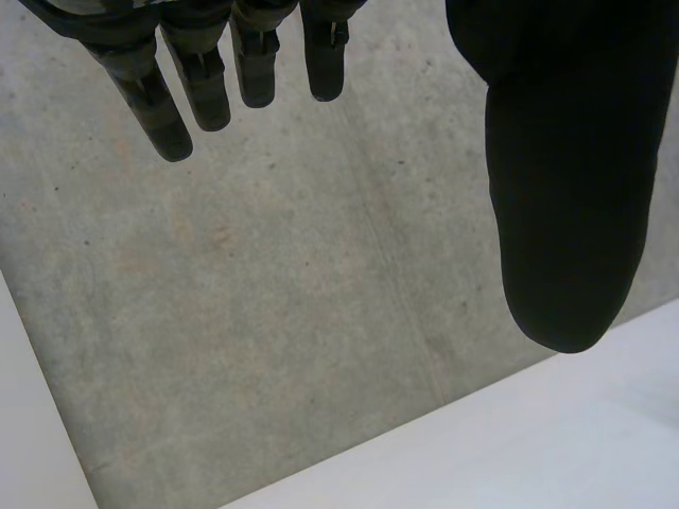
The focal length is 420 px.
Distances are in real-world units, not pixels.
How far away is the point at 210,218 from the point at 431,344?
42.7cm

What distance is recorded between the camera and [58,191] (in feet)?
2.07

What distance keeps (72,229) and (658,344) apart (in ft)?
3.12

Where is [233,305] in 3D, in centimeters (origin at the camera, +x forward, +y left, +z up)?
(67.2, 17.2, -7.7)

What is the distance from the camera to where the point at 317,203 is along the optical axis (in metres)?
0.69

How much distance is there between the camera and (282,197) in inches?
26.95

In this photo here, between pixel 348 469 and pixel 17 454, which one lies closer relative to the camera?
pixel 17 454

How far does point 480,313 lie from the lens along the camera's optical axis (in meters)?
0.74

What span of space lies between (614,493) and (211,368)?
0.56 meters

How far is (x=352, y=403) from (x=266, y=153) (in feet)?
1.45

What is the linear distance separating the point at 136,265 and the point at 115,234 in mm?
57

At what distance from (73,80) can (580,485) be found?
885 millimetres

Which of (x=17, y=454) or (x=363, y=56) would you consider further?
(x=363, y=56)

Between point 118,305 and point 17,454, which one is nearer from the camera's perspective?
point 17,454

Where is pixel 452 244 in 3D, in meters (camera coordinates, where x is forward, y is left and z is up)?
(0.731, -0.196, 0.024)

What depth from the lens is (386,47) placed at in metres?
0.71

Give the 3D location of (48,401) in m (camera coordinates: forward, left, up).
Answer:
(0.606, 0.429, -0.211)

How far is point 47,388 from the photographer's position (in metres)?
0.61

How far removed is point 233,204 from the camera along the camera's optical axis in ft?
2.21

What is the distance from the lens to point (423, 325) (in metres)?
0.72

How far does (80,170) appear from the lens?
635mm
